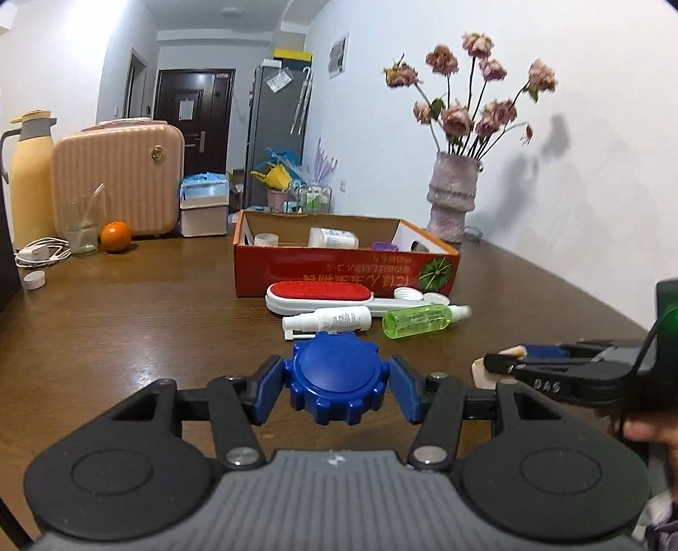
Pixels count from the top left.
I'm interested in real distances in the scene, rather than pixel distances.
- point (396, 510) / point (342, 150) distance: 2279 mm.
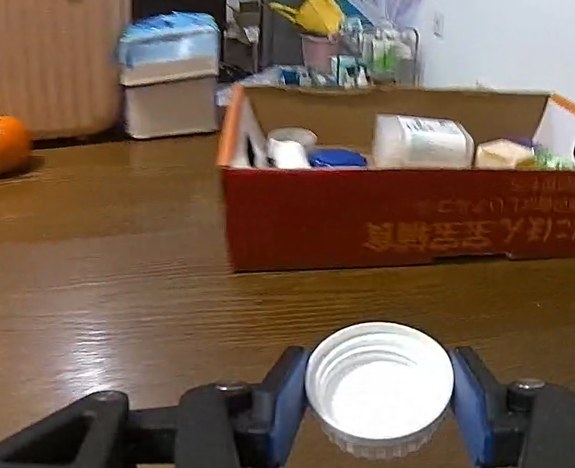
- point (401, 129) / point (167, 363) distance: 304 mm.
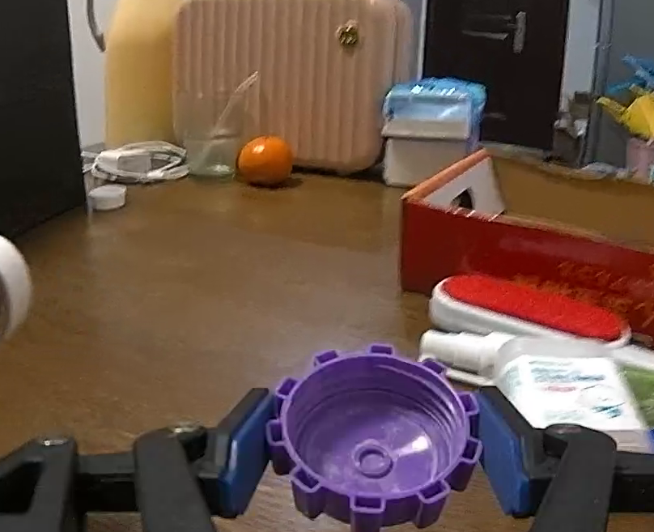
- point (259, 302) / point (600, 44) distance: 3038 mm.
